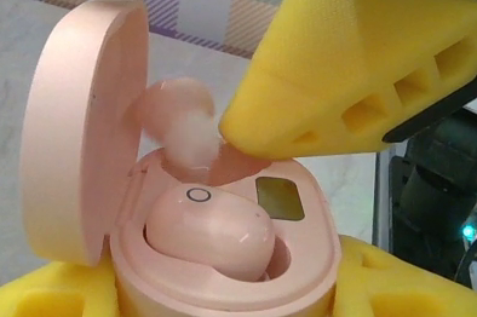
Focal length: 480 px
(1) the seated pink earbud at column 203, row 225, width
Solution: 1.2 cm.
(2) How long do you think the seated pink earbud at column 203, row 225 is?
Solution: 2.0 cm.
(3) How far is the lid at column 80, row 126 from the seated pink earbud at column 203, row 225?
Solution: 2.6 cm.
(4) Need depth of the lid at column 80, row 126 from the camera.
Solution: 5.6 cm.
